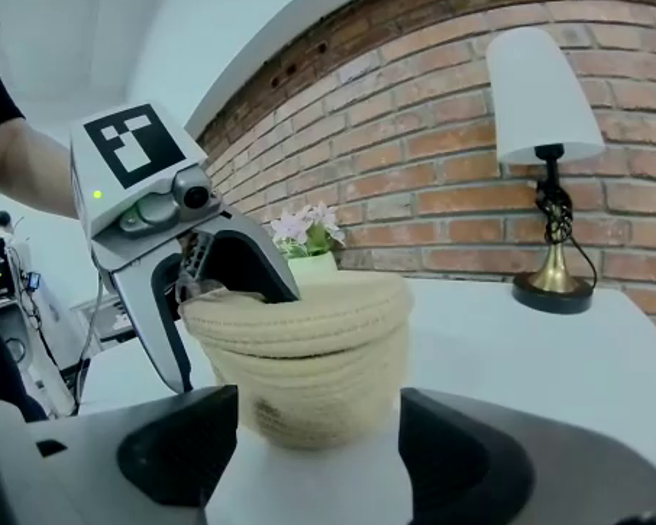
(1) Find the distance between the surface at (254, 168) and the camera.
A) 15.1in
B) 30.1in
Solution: B) 30.1in
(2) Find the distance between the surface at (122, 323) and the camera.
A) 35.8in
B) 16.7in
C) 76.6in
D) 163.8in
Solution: A) 35.8in
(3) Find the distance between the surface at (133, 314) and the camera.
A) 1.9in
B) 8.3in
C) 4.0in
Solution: C) 4.0in
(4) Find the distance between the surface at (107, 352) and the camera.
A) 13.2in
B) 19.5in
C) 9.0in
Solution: A) 13.2in
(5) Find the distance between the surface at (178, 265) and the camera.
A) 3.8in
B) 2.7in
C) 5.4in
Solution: C) 5.4in
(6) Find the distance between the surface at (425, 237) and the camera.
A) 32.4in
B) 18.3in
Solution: B) 18.3in
